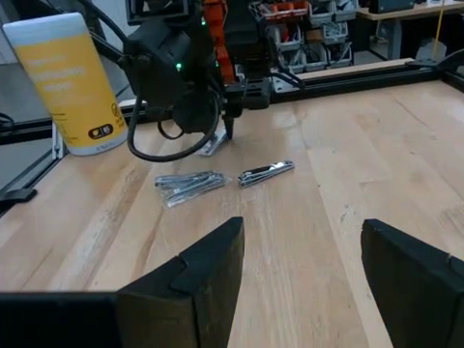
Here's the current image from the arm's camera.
In the real world, how wide is the cylinder? Answer in inches. No need to be exact. Leave out the unit.

4

Distance of the cylinder from the lens? Answer in inches. No need to be exact. Leave out the unit.

18

